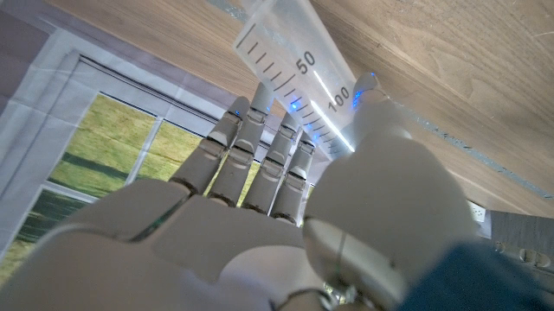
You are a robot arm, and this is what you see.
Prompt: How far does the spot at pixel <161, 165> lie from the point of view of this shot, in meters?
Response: Close to 0.430 m.

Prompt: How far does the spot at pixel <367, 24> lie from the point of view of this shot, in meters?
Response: Close to 0.211 m.

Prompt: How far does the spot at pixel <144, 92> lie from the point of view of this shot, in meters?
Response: Close to 0.435 m.

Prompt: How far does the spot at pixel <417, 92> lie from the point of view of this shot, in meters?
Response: Close to 0.276 m.

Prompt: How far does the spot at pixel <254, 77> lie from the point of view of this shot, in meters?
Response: Close to 0.386 m.

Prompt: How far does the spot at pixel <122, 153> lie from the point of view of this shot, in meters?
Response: Close to 0.411 m.

